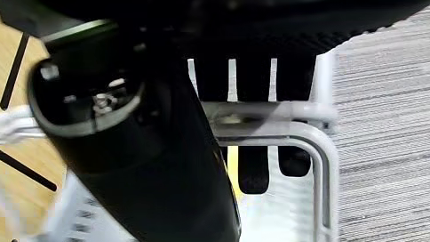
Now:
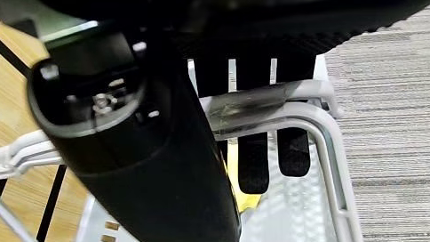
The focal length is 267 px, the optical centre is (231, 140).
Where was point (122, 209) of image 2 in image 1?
on the gripper
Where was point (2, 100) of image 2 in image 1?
out of view
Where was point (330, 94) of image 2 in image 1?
moved
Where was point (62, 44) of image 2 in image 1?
on the gripper
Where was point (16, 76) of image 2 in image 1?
out of view
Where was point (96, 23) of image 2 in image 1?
on the gripper
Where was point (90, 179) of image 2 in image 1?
on the gripper
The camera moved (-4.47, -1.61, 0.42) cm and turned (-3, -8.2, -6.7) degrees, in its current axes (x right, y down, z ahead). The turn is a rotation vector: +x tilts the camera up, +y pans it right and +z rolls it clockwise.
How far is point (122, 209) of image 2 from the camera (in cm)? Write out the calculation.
Same point in image 1: it moves with the camera, so can't triangulate
Estimated depth ≈ 7.7 cm
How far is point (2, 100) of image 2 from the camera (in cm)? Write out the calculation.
Same point in image 1: out of view, so can't triangulate
Estimated depth ≈ 34.7 cm
